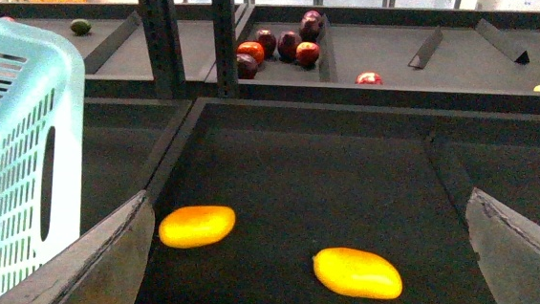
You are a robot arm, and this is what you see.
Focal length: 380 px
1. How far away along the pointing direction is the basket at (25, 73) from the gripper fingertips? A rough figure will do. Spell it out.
two hundred sixty-three millimetres
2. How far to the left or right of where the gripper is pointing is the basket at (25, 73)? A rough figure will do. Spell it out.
two hundred forty-eight millimetres to the left
